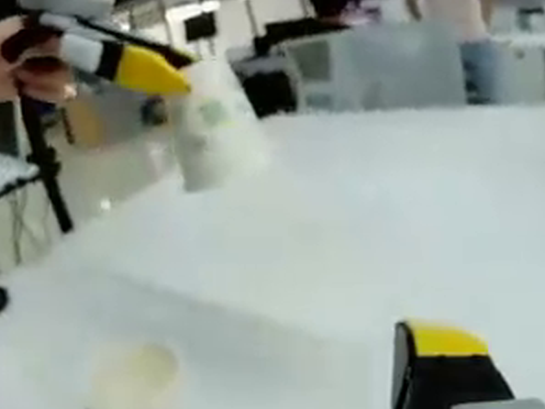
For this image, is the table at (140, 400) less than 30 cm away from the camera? Yep.
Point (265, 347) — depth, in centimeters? About 37.5 cm.
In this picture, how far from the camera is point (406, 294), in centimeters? About 40.9 cm.
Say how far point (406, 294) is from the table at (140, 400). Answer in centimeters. About 30.5 cm.
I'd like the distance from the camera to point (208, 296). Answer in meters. About 0.468 m.
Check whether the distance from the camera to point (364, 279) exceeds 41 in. Nope.
